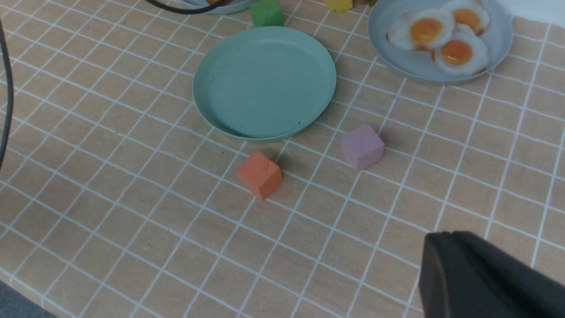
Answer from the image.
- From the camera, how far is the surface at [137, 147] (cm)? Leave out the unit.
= 50.8
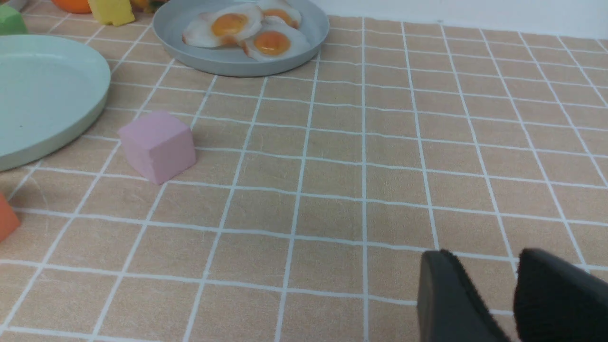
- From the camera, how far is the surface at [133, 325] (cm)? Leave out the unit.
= 23.4
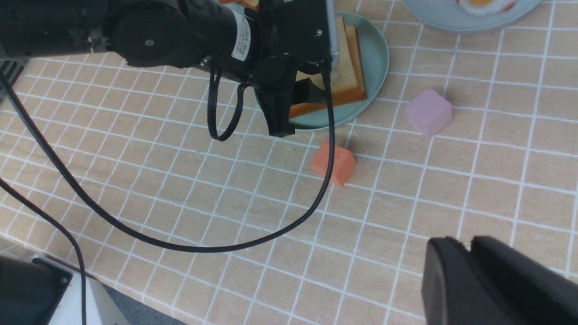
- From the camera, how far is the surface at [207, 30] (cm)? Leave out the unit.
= 31.0
